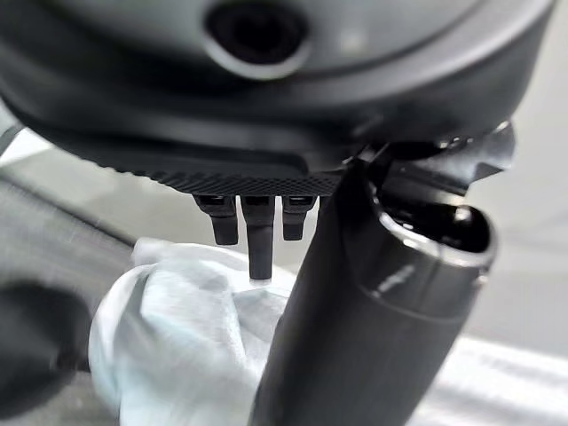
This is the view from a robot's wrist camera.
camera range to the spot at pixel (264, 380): 0.096 m
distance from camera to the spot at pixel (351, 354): 0.067 m
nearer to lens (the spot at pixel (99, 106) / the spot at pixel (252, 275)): the spot at pixel (99, 106)
